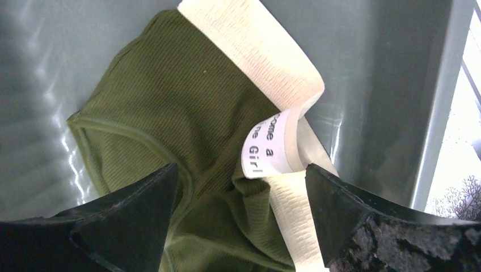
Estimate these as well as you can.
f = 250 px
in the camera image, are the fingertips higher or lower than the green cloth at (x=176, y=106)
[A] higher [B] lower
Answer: B
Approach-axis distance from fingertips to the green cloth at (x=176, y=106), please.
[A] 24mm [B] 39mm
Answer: B
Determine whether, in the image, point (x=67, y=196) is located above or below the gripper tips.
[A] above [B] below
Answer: B
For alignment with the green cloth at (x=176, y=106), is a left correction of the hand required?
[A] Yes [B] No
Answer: A
